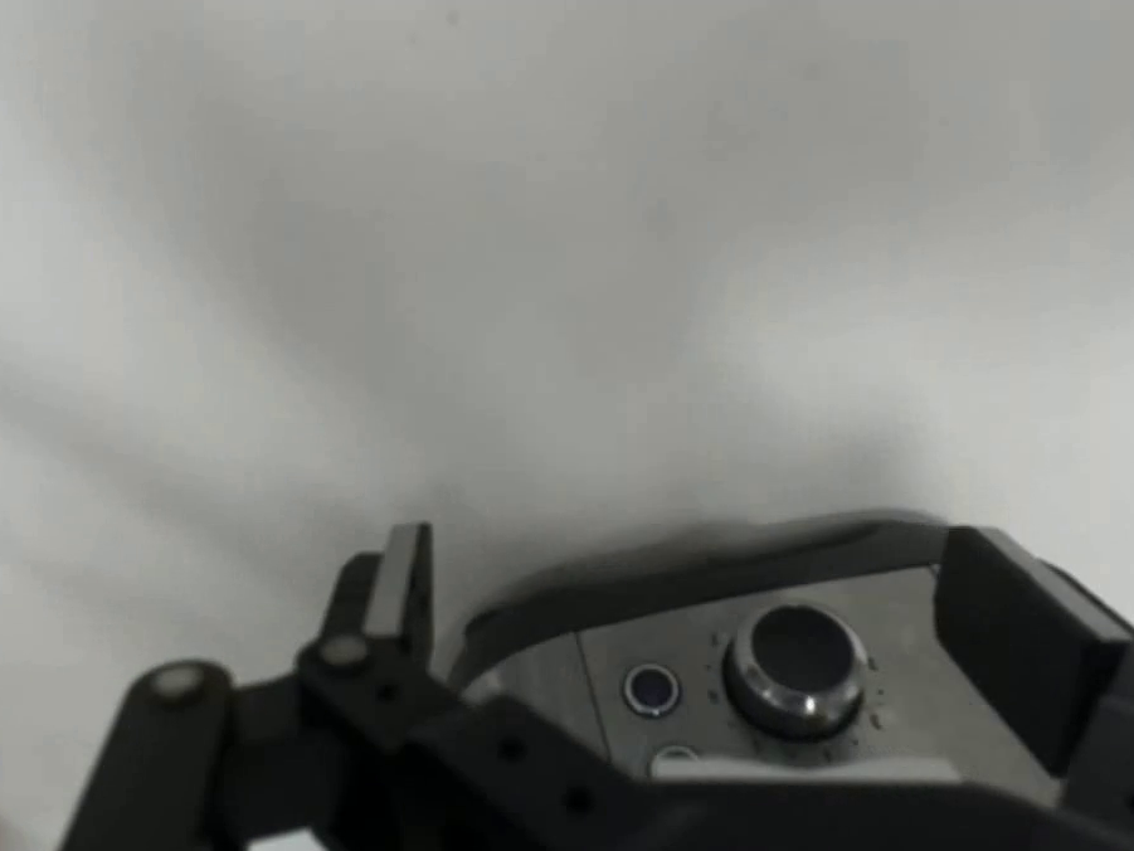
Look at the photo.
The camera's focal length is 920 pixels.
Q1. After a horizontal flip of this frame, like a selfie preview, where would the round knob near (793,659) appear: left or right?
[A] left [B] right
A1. A

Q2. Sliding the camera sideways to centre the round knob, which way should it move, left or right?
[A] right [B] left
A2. A

